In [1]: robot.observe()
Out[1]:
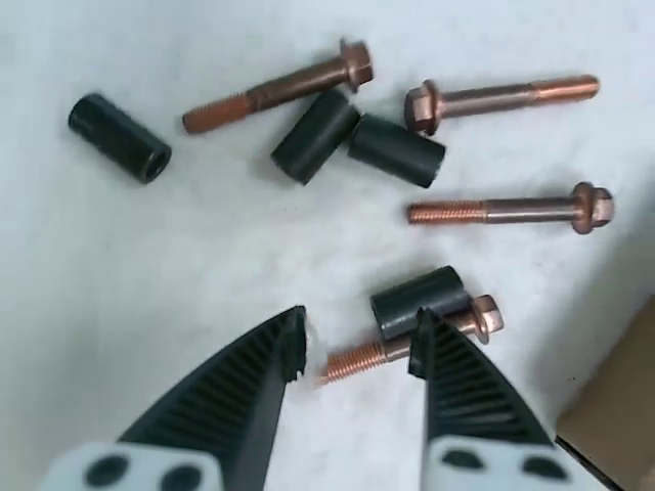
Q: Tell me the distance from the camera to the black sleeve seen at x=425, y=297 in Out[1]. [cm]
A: 16.8cm
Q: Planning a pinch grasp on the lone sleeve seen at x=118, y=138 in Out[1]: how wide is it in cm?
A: 1.6cm
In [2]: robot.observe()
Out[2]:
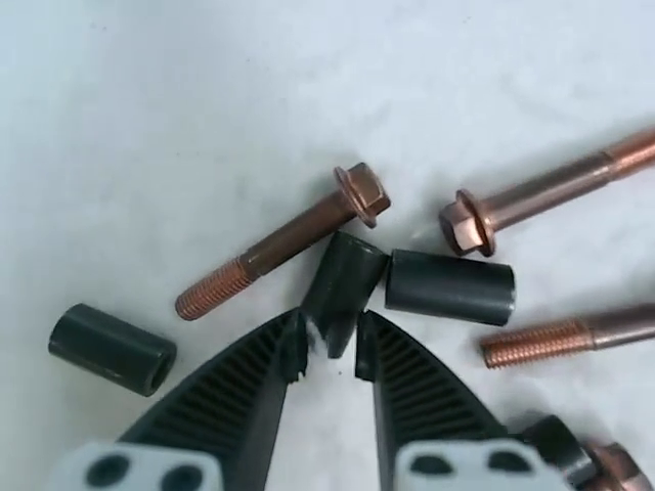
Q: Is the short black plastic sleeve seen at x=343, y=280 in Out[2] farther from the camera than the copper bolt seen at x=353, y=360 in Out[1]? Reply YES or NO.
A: NO
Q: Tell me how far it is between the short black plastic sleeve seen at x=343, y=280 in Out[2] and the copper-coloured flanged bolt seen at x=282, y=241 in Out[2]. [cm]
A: 2.1cm
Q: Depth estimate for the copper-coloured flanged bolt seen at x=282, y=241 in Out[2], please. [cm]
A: 13.0cm
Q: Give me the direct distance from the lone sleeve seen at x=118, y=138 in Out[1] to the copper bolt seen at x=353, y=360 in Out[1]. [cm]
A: 11.8cm
